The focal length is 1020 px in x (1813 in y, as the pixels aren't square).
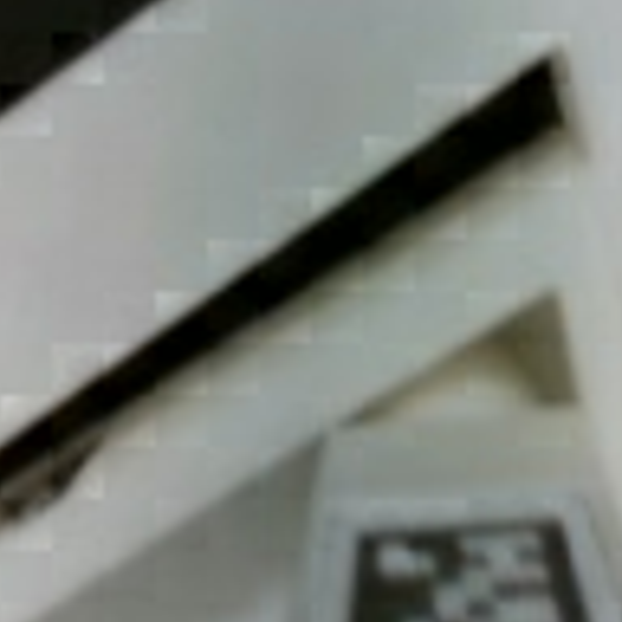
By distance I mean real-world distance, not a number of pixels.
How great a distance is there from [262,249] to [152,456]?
0.019 meters

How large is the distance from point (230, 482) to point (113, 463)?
0.046ft

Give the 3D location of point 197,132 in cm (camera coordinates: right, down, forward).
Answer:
(-1.3, -1.2, 11.8)

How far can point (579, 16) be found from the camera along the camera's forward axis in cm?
11.1

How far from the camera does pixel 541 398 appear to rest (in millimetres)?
134

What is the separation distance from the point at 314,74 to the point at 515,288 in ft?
0.087

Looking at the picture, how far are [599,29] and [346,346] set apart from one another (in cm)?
3.5

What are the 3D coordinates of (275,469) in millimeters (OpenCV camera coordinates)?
(-5, 13, 148)

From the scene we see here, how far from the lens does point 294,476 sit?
0.148 metres

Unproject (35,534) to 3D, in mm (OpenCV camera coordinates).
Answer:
(-33, 15, 126)

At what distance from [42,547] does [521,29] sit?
0.219 feet

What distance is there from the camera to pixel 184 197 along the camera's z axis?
11.9 cm

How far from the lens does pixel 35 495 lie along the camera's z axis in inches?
5.03

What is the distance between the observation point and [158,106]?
0.119 m

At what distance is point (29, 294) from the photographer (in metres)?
0.123

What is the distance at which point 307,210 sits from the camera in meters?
0.117

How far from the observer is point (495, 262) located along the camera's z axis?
11.5 centimetres
